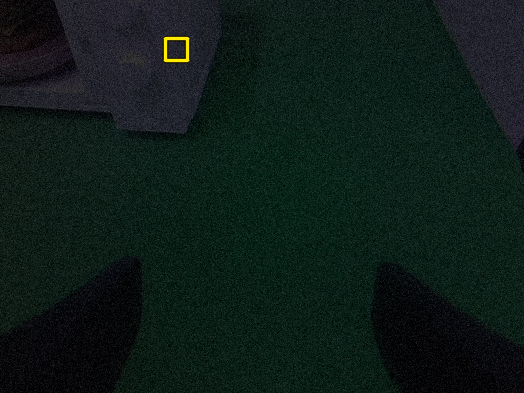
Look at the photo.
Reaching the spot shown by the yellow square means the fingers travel 8.8 cm to the left, 4.7 cm up and 38.1 cm forward.
